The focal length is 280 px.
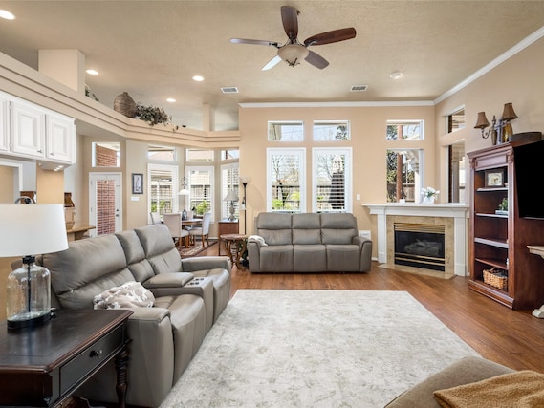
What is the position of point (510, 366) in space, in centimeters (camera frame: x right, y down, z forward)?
(188, 129, 215)

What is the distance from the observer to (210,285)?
273 cm

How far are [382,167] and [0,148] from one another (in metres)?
5.84

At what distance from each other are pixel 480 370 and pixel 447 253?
4177mm

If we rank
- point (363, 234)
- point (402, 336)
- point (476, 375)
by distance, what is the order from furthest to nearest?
point (363, 234), point (402, 336), point (476, 375)

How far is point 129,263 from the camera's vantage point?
8.71ft

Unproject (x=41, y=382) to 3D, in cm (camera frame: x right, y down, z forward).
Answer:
(-90, 70, 114)

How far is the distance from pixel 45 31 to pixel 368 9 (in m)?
3.86

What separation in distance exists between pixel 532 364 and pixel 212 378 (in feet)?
8.26

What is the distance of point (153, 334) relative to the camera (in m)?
1.75

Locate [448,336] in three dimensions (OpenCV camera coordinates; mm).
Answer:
(1699, 1275, 2636)

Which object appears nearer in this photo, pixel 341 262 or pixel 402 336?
pixel 402 336

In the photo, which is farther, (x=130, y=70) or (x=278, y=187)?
(x=278, y=187)

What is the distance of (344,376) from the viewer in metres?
2.06

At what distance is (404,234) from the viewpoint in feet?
17.7

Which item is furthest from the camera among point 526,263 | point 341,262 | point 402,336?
point 341,262

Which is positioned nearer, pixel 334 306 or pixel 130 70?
pixel 334 306

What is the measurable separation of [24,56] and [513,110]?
274 inches

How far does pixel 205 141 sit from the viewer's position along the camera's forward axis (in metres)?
6.26

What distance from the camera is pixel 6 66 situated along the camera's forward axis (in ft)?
9.71

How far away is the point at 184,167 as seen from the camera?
361 inches

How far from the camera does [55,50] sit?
4051 millimetres

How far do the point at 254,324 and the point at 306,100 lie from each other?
4597mm
